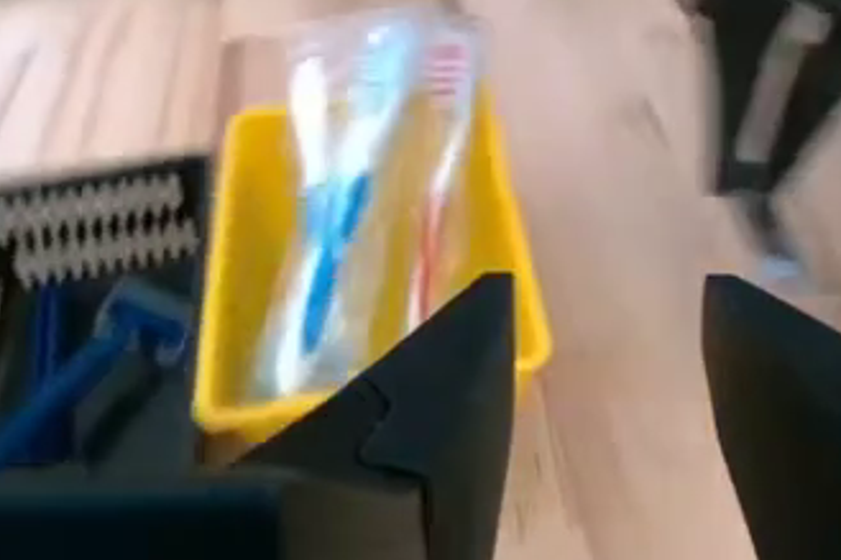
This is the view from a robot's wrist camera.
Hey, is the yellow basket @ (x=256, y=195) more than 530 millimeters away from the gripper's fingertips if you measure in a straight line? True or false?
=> false
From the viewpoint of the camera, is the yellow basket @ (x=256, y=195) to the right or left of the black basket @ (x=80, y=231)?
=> right
